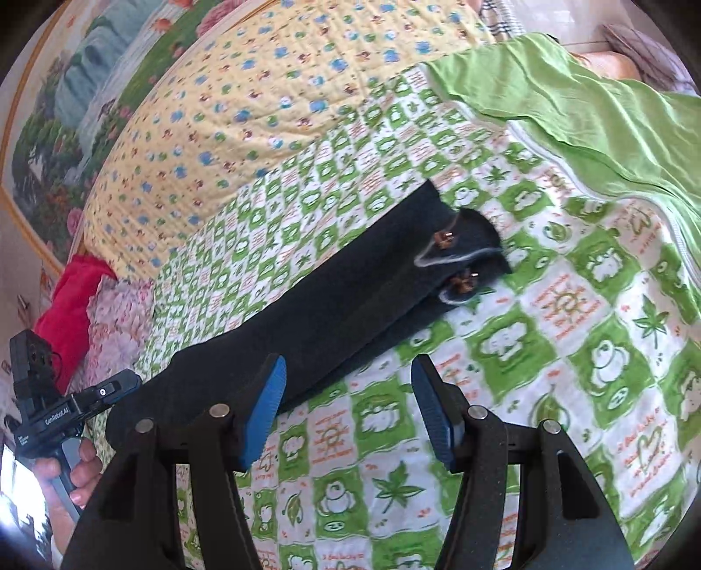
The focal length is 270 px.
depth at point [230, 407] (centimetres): 7
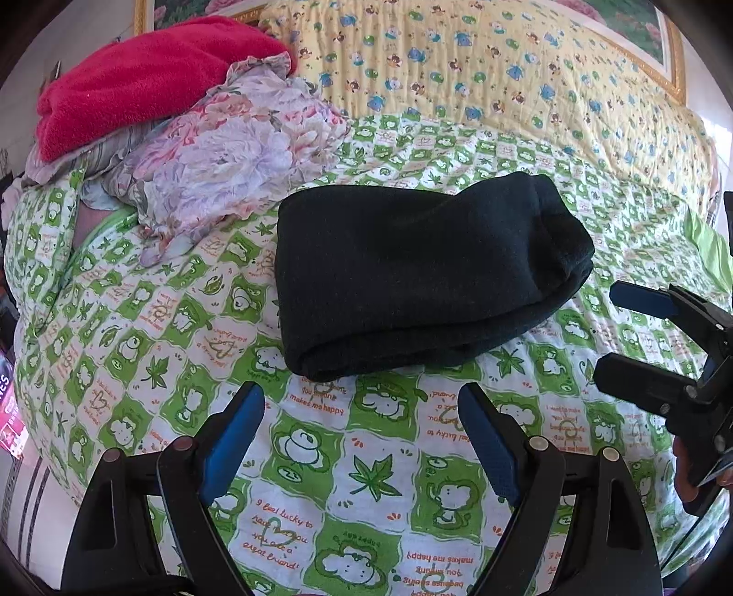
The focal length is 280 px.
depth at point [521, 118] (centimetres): 42
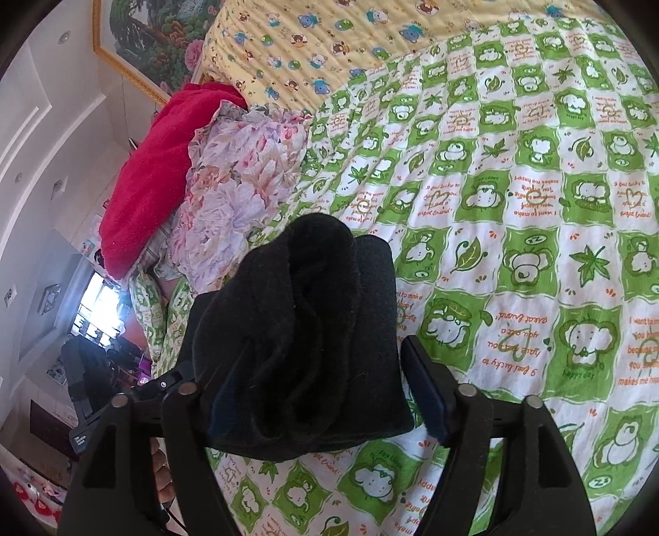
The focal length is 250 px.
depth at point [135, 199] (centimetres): 42
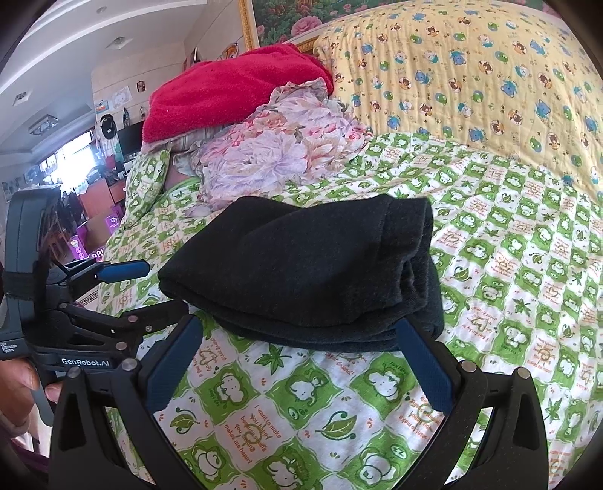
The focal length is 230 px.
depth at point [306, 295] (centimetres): 16
